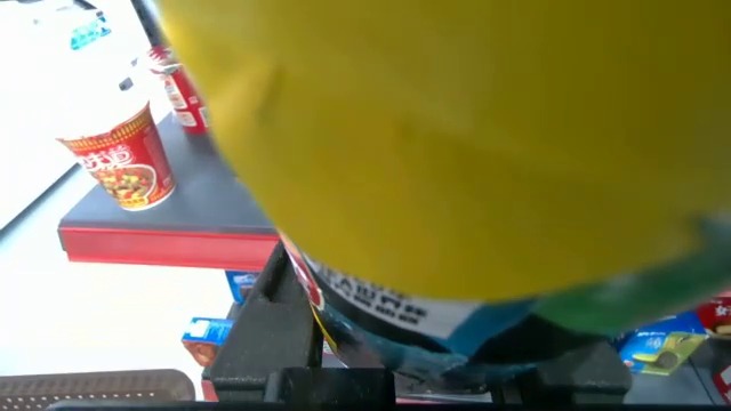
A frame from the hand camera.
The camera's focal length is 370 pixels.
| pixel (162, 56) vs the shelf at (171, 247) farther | pixel (162, 56) |
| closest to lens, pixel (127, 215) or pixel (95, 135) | pixel (95, 135) |
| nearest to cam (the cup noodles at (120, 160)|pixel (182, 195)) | the cup noodles at (120, 160) |
